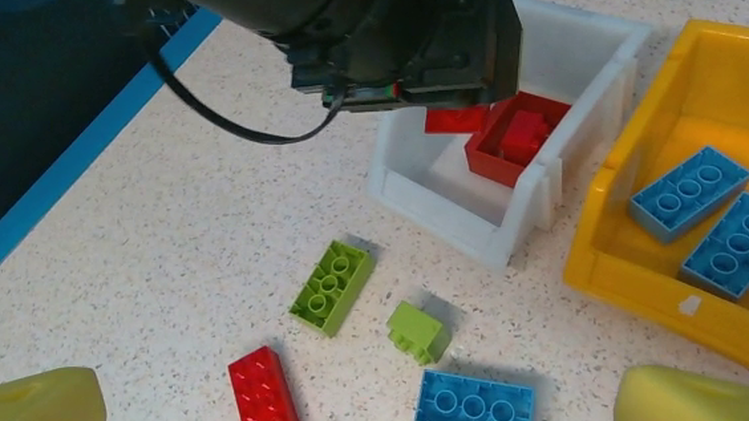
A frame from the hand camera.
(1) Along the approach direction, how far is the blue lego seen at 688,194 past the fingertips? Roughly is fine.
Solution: 0.23 m
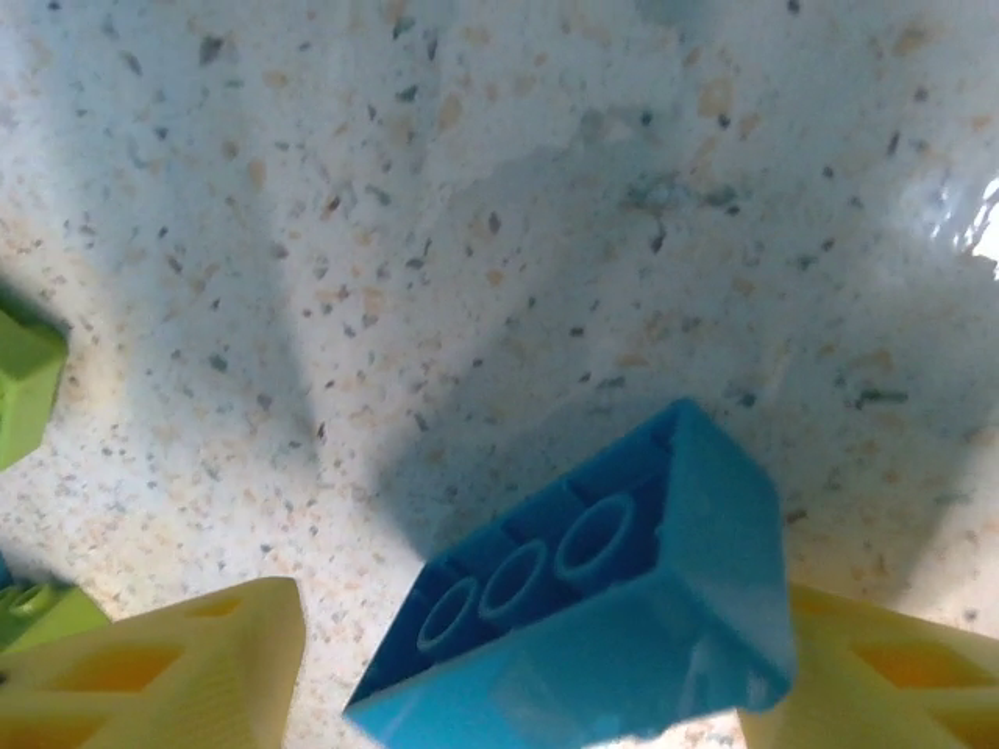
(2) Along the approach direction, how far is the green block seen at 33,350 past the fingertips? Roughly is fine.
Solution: 0.03 m
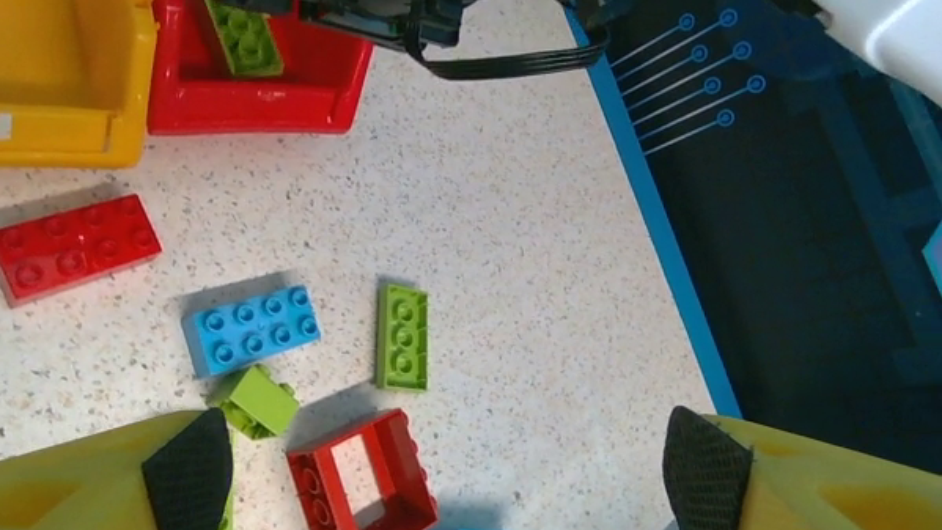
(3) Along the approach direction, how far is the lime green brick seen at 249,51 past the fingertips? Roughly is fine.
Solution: 0.30 m
